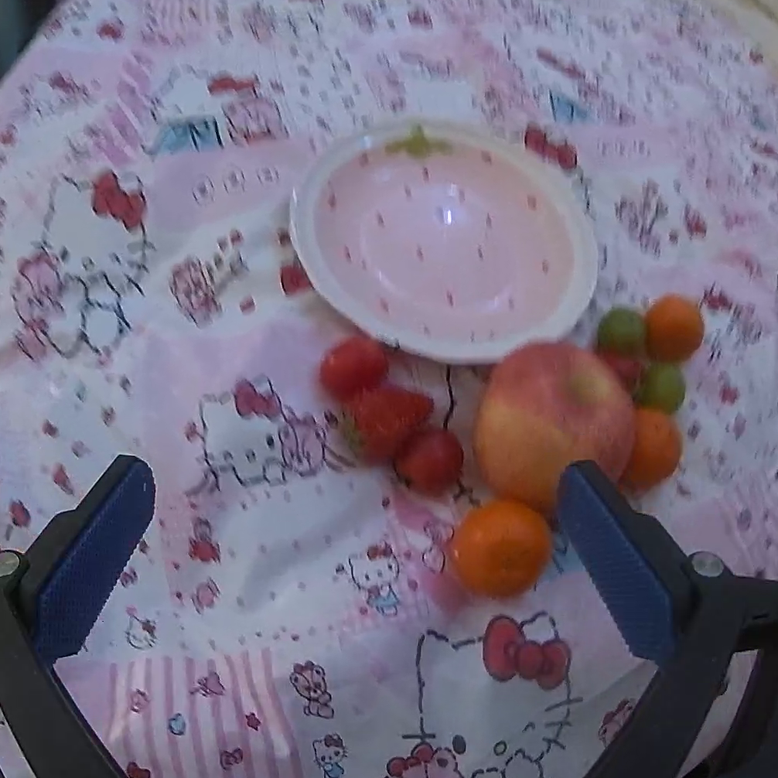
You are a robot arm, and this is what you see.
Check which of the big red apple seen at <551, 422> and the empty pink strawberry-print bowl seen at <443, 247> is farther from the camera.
The empty pink strawberry-print bowl is the more distant one.
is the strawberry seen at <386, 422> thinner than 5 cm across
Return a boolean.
true
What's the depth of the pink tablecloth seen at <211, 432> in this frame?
I'd estimate 21.6 cm.
